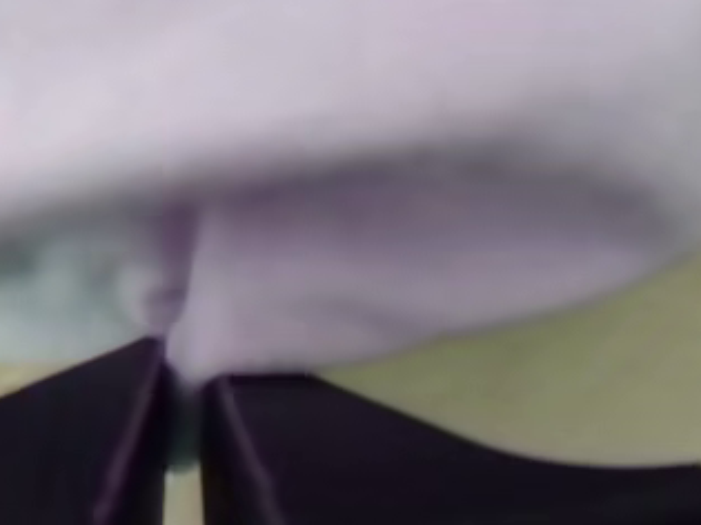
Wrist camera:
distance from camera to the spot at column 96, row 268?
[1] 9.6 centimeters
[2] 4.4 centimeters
1
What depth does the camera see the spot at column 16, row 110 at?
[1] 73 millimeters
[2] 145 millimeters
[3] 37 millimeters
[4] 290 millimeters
1
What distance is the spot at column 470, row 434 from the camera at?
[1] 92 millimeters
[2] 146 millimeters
2
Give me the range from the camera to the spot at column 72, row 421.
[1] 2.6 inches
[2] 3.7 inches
1
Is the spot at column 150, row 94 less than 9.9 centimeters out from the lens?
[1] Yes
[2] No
1
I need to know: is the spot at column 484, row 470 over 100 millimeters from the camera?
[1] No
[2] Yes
1
